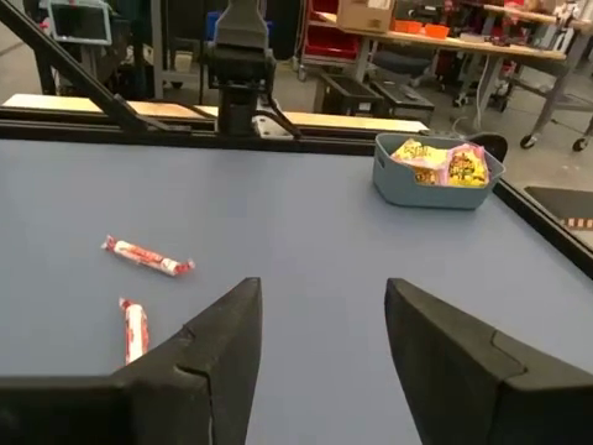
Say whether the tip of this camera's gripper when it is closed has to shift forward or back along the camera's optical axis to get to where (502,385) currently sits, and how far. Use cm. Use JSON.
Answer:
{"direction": "back", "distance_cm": 5.1}

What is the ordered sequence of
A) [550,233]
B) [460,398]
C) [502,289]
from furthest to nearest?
[550,233] → [502,289] → [460,398]

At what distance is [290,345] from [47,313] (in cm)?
18.2

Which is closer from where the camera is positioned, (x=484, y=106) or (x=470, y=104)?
(x=484, y=106)

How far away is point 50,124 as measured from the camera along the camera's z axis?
0.53 meters

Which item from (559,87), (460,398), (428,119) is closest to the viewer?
(460,398)

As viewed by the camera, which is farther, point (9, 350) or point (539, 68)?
point (539, 68)

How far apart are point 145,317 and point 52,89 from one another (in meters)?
2.76

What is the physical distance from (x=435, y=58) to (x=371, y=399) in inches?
167.62

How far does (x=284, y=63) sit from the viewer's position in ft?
13.72

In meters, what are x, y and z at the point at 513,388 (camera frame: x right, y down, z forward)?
(0.031, 0.024, 0.057)

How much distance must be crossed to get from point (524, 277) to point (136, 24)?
2557 mm

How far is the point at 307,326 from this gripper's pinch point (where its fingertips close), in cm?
21.7

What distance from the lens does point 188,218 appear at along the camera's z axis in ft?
1.37

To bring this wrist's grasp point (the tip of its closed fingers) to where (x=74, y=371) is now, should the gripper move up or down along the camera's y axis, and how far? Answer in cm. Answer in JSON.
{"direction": "down", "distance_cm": 7.8}

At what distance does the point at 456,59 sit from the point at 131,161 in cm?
421.6

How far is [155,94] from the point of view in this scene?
8.462 feet

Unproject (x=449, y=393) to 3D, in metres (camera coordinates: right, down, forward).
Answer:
(0.028, 0.031, 0.073)

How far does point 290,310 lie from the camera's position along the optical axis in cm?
32.8

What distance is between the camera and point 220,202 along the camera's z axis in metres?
0.45

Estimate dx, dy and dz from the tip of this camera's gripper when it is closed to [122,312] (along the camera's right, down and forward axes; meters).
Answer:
(-0.141, 0.050, 0.193)

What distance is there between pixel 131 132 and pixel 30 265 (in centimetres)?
26.3

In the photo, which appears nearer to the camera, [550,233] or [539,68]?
[550,233]

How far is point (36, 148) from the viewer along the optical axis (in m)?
0.50

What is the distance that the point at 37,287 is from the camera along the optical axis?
12.21 inches

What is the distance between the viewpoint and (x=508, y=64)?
377.0 cm

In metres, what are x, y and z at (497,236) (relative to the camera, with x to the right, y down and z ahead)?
(0.238, 0.017, 0.476)
